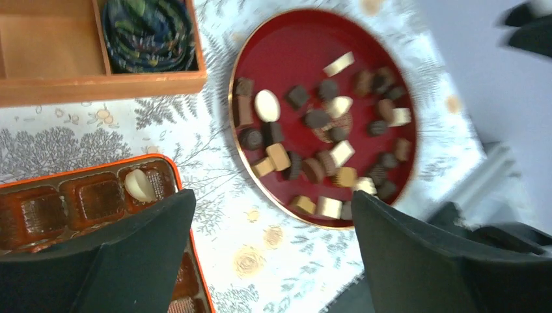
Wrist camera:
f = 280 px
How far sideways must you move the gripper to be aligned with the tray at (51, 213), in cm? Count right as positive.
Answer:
-20.2
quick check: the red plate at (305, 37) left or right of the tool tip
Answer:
right
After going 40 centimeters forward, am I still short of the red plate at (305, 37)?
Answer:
no
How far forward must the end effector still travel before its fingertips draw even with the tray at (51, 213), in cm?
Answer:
4.1
